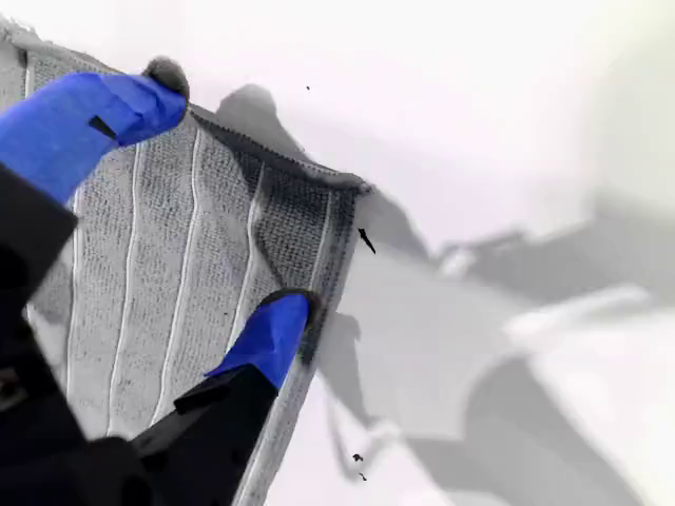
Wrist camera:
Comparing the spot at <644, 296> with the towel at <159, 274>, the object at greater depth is the towel at <159, 274>.
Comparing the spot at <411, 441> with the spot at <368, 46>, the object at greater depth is the spot at <411, 441>.
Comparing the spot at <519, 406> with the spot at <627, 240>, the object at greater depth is the spot at <519, 406>.
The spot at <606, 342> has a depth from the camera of 12.8 cm.
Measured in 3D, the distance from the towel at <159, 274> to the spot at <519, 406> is 13.0 cm.
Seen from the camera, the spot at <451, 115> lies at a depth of 12.0 cm.
